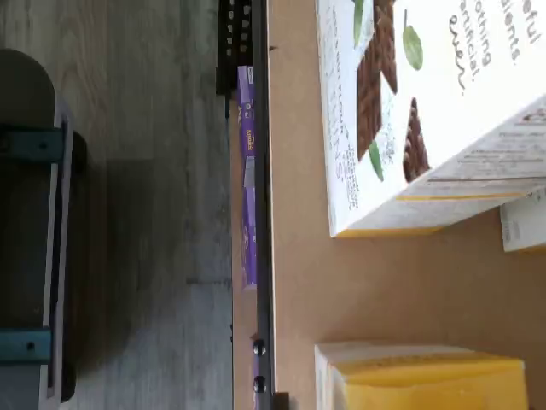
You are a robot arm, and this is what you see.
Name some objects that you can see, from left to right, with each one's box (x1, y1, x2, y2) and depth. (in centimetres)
- gray cart: [0, 50, 86, 410]; 61.6 cm
- purple box: [237, 66, 257, 288]; 75.4 cm
- yellow box: [500, 188, 546, 252]; 25.4 cm

